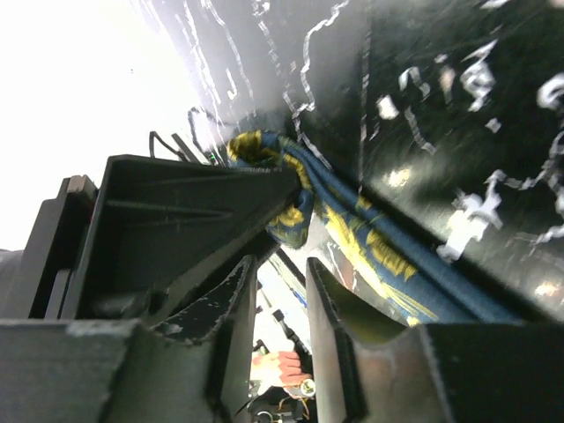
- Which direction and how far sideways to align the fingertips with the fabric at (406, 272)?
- Right 4.5 cm.
